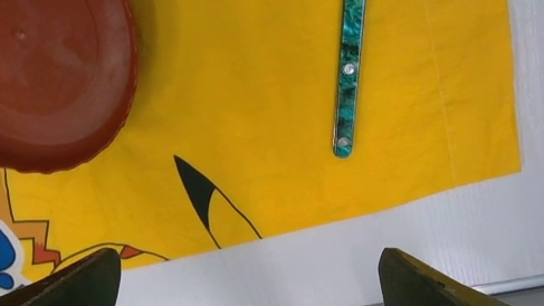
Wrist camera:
Prompt: Given the gripper's current pointing direction, how far ahead of the fingertips is the round red plate seen at 13,35, in cm?
Response: 17.2 cm

Prompt: Which way should I jog the tool to line it up with the green-handled utensil seen at 349,57, left or right?
Response: right

Prompt: How far is the green-handled utensil seen at 349,57 beyond where the jaws currently end, along the gripper axis, in cm?
Response: 14.5 cm

Prompt: Checking alignment with the round red plate seen at 13,35: does the arm go left or right?
Response: left

